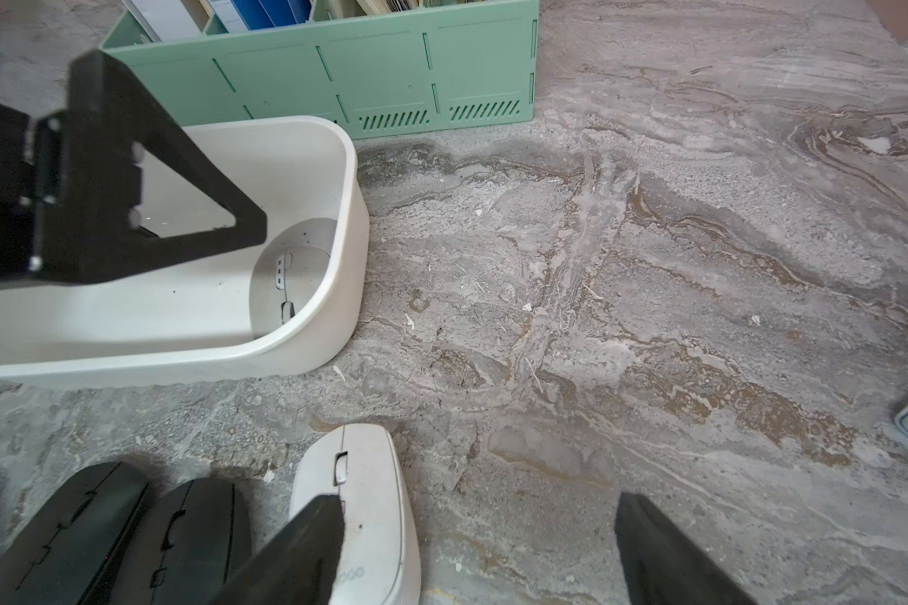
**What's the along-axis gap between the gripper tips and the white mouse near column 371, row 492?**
It's 62 mm.

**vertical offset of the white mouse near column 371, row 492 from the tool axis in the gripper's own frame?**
The gripper should go 71 mm down.

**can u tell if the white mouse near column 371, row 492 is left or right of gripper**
Left for the white mouse near column 371, row 492.

